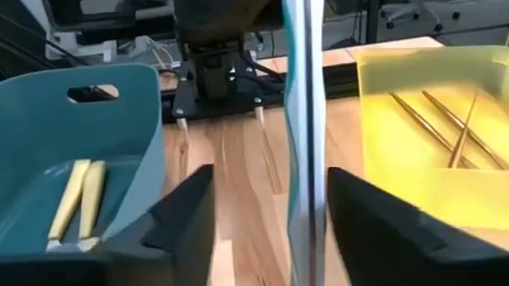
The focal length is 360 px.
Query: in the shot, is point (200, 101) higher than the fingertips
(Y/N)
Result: Y
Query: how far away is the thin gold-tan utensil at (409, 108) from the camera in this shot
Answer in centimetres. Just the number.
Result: 45.8
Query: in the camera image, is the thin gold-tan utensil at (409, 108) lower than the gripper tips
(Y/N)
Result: N
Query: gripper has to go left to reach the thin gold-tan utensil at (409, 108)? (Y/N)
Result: N
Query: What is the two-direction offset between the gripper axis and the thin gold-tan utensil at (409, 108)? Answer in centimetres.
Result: right: 19.9 and down: 9.3
